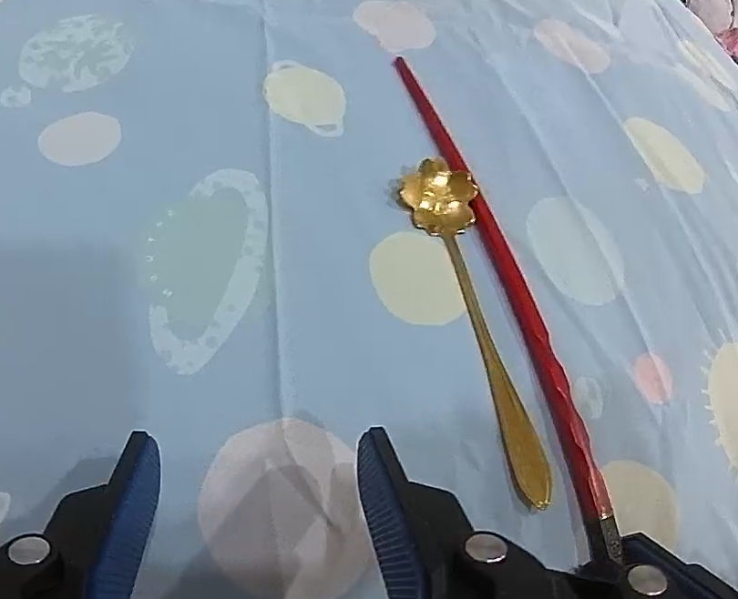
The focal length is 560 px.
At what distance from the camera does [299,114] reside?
204mm

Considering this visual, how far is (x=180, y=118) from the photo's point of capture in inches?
7.42

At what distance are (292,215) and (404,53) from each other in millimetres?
116

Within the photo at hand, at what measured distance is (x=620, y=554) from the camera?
0.466 ft

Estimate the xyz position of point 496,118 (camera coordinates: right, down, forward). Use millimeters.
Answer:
(58, -78, 233)

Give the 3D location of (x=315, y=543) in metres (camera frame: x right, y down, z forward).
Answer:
(-0.011, 0.060, 0.130)

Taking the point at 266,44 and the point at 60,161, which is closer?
the point at 60,161

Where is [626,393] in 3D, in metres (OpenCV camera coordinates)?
(0.091, 0.032, 0.178)

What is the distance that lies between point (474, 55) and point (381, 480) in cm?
22.2

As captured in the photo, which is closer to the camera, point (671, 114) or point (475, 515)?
point (475, 515)

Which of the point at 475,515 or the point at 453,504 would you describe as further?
the point at 475,515

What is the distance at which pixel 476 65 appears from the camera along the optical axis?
25.3 centimetres

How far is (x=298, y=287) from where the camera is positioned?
16.5 cm

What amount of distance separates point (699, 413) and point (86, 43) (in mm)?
289

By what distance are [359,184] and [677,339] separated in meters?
0.138

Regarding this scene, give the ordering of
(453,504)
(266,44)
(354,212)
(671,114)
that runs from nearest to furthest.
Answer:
(453,504) → (354,212) → (266,44) → (671,114)

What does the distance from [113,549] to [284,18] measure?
0.772 feet

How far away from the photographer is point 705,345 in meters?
0.202

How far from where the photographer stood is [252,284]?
162 millimetres

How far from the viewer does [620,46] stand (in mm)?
319

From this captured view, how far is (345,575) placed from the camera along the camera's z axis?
12.7 cm

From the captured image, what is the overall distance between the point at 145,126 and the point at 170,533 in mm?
138

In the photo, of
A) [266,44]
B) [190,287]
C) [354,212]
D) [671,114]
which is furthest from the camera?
[671,114]
